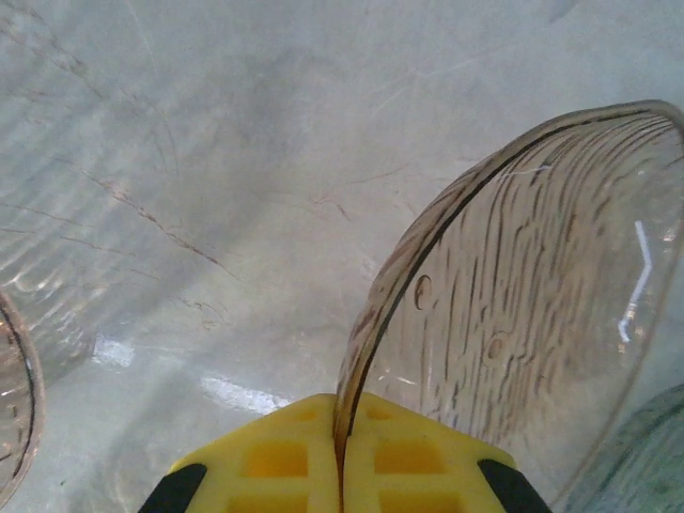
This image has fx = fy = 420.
**Question:** Tell me if the amber plate at (513,310) is beyond 6.1cm from the camera. Yes or no?
**Answer:** Yes

**Question:** Depth to the spot at (94,17), please.
**Answer:** 9.9cm

**Question:** Distance of the amber plate at (513,310) relative to the spot at (593,387)?
**Answer:** 5.9cm

**Question:** Depth estimate for the spot at (537,463), please.
**Answer:** 17.4cm

**Question:** Depth difference? the spot at (593,387) vs. the spot at (279,125).
**Answer:** 5.7cm

**Question:** Say which is more distant from the camera: the spot at (108,39) or the spot at (508,361).
**Answer:** The spot at (508,361)

**Question:** Please determine how far apart the spot at (94,17) and the spot at (258,221) are.
**Answer:** 6.3cm

